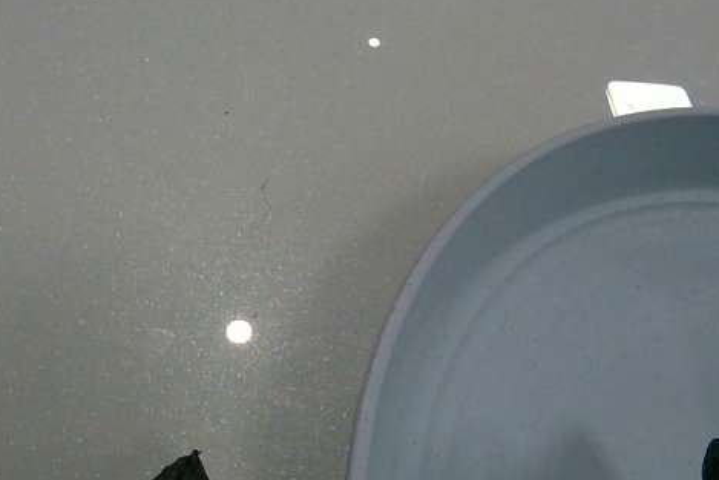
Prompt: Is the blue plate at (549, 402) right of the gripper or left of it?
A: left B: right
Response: B: right

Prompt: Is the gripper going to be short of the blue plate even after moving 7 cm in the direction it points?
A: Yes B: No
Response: B: No

